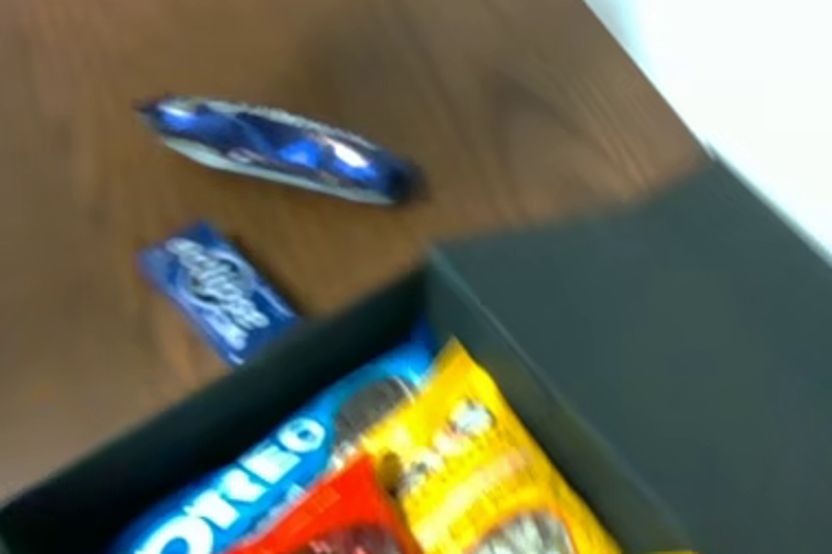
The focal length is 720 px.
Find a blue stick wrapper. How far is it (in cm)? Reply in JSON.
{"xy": [200, 271], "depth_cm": 33.4}
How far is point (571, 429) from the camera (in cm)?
26.7
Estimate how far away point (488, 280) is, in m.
0.293
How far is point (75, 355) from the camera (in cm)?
33.2
